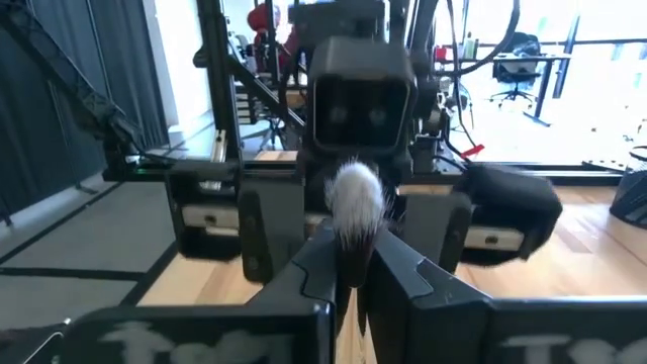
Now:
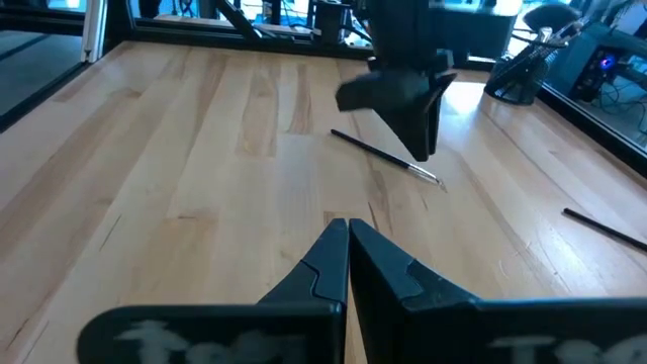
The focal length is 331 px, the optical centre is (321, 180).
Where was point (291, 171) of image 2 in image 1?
hidden
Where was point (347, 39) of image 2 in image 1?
[440, 167]
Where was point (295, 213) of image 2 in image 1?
out of view
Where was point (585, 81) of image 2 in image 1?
out of view
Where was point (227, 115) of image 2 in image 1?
hidden
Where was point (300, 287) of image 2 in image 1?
on the gripper
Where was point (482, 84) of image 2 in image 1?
[606, 205]
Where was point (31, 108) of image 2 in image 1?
[164, 267]
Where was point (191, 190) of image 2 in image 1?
out of view
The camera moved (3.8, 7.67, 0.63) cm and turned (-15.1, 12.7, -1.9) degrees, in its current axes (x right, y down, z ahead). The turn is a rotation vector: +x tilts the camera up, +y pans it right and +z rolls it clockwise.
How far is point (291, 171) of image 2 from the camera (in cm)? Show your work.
Same point in image 1: hidden, so can't triangulate
Depth ≈ 33.0 cm
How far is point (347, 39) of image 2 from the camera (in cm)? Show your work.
Same point in image 1: (440, 167)
Lens distortion: small
With the camera's turn undone = (440, 167) rotated by (15.1, -12.7, 1.9) degrees = (367, 82)
Parallax in y = 82 - 39 = 43 px
Pixels from centre = 82 - 180 = -98 px
Depth = (focal length × move down - pixels from centre × move ahead) / parallax = (331 × 7.67 - (-98) × 0.63) / 43 = (2538.77 - (-61.74)) / 43 = 2600.51 / 43 = 60.5 cm
